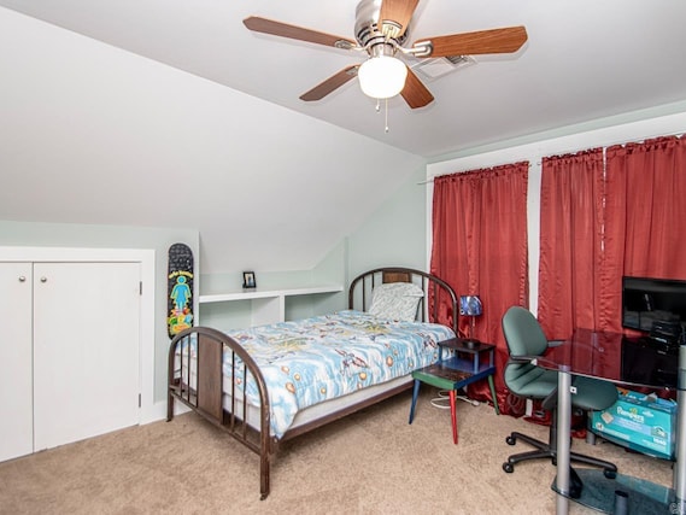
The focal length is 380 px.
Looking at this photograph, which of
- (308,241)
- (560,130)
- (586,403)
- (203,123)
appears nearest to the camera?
(586,403)

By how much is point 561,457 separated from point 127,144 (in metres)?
3.24

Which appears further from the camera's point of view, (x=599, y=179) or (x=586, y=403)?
(x=599, y=179)

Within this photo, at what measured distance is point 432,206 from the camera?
4097mm

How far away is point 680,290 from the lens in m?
2.41

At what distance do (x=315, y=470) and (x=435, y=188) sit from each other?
2.88 meters

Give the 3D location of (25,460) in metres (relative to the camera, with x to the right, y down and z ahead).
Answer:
(-2.15, 1.37, 2.57)

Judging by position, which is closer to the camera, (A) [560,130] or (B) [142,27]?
(B) [142,27]

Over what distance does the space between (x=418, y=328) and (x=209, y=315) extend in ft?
7.84

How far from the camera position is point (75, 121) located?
230cm

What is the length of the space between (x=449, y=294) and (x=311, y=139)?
6.73ft

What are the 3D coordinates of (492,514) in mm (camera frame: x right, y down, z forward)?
(805, 1381, 2031)

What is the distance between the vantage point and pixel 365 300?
4.80m

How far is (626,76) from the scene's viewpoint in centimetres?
239

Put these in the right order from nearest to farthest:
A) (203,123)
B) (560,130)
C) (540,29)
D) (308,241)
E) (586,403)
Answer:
(540,29)
(586,403)
(203,123)
(560,130)
(308,241)

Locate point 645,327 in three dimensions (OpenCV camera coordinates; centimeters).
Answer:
(210, 49, 262)

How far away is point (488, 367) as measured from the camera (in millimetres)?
3302

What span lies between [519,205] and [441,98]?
1.31 meters

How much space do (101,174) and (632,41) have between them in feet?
10.9

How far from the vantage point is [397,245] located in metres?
4.49

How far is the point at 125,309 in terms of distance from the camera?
3070mm

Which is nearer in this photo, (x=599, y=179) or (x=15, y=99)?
(x=15, y=99)

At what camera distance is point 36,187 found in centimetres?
253
